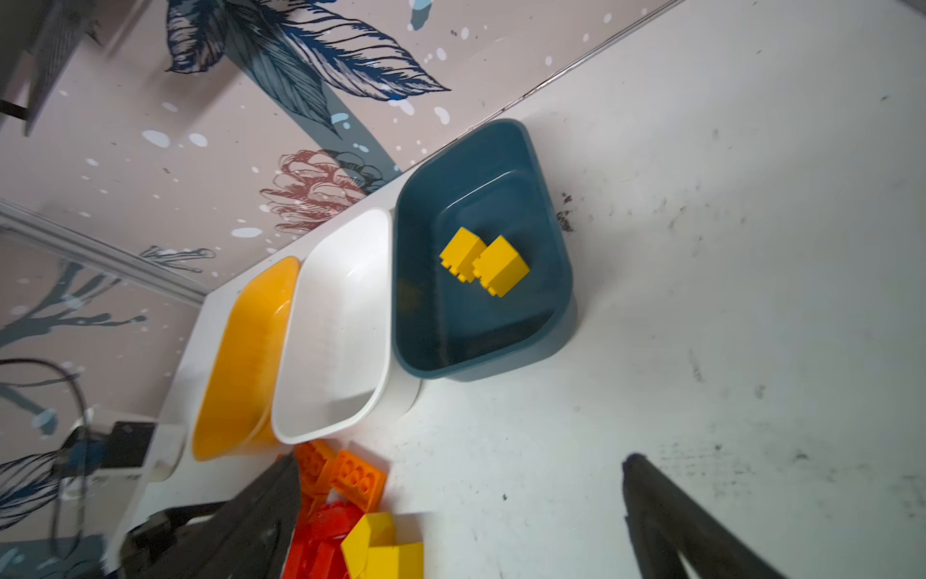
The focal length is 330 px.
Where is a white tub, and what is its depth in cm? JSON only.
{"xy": [342, 380], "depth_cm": 39.5}
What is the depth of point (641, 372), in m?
0.236
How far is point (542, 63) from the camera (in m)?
0.447
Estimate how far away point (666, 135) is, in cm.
30.4
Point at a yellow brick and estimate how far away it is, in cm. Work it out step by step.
Position in the image: (499, 268)
Edges: (481, 284), (516, 251)
Size in the image = √((516 − 481)² + (284 − 251)²) = 48 px
Physical size ≈ 4.3 cm
Depth = focal length × physical size ÷ size in the image = 330 × 4.3 ÷ 48 = 29.6 cm
